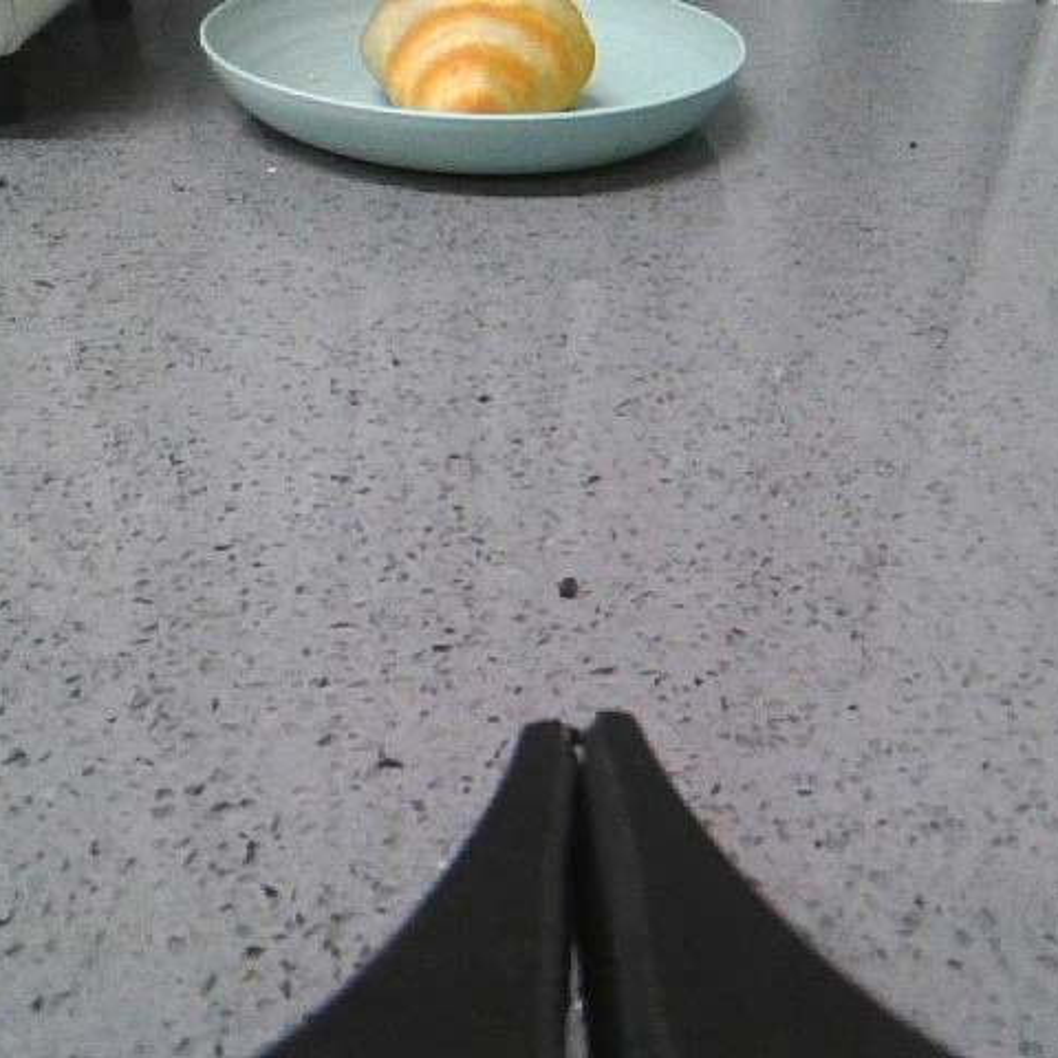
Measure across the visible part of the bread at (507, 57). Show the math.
Physical size ≈ 8.3 cm
Endpoints: (364, 57), (594, 57)
Size in pixels = 594 - 364 = 230 px
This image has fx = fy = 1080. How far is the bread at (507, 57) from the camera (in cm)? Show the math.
Distance from the camera = focal length × physical size / size in pixels = 1080 × 8.3 / 230 = 39.0 cm
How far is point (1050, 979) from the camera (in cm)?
14.3
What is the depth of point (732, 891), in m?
0.08
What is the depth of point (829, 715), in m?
0.18
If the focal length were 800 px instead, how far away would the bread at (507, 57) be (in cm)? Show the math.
Distance from the camera = focal length × physical size / size in pixels = 800 × 8.3 / 230 = 28.9 cm
